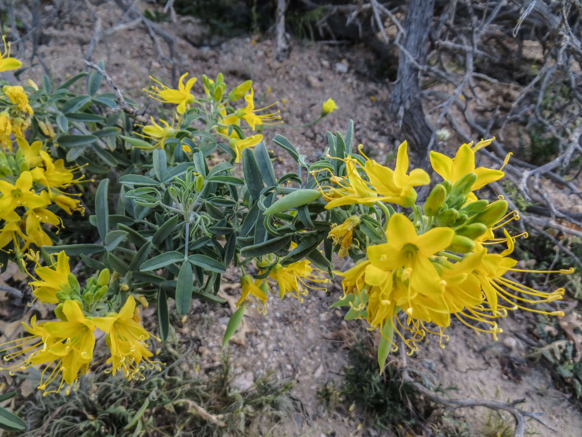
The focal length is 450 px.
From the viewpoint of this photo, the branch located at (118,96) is 27.3 cm away.
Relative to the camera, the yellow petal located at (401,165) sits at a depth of 18.1 cm.
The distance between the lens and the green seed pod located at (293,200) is 18.8 cm.
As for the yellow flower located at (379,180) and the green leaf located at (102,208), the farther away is the green leaf.
